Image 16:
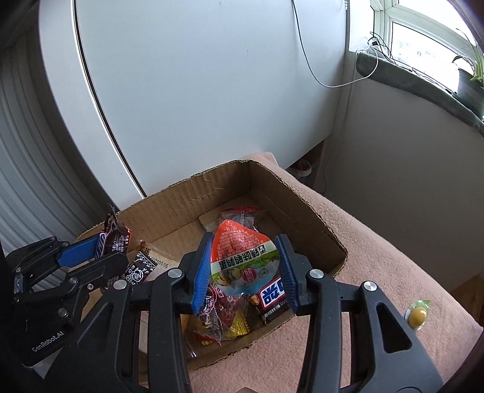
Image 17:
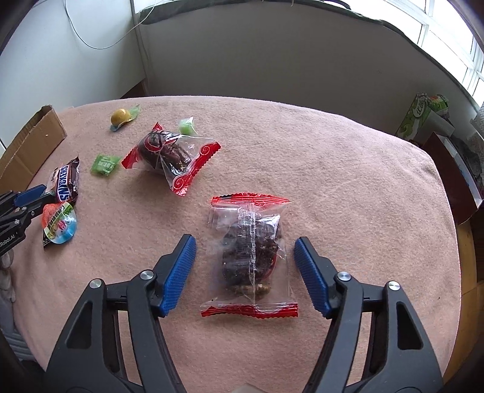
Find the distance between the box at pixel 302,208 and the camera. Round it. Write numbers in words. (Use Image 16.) eighteen centimetres
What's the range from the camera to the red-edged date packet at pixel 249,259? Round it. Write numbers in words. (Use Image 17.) nine centimetres
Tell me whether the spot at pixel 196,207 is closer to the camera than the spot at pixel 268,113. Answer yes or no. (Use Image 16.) yes
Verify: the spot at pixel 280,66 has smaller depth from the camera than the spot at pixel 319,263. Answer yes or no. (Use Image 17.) no
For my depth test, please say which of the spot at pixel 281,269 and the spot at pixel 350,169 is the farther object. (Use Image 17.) the spot at pixel 350,169
